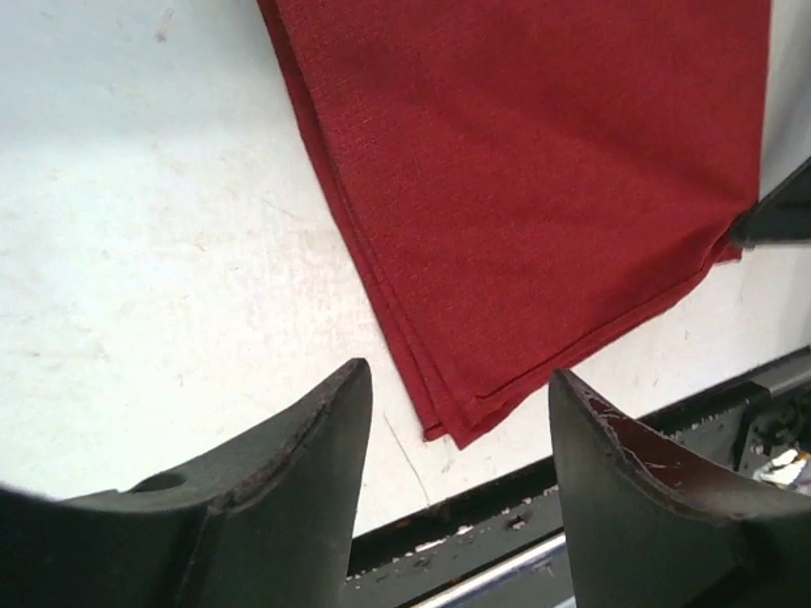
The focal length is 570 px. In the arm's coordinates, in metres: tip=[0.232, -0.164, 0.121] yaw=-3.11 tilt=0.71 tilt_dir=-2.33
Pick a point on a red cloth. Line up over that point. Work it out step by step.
Red cloth: at (532, 124)
Spot straight below the gripper: (317, 261)
Error right in the image ~ 0.107 m
Error up in the image ~ 0.050 m
Image right, in the arm's axes = (cos(yaw), sin(yaw)) = (cos(-3.11), sin(-3.11)) = (-1.000, -0.032)
Image up, in the arm's axes = (-sin(yaw), cos(yaw)) = (0.032, -1.000)
Move = error right * image right + error up * image up = 0.107 * (-1.000, -0.032) + 0.050 * (0.032, -1.000) = (-0.105, -0.053) m
New position = tip + move = (0.232, -0.164) + (-0.105, -0.053) = (0.127, -0.217) m
Distance to move = sqrt((-0.105)**2 + (-0.053)**2) = 0.118 m
Lined up to begin with (within 0.02 m)? 0.118 >= 0.02, so no
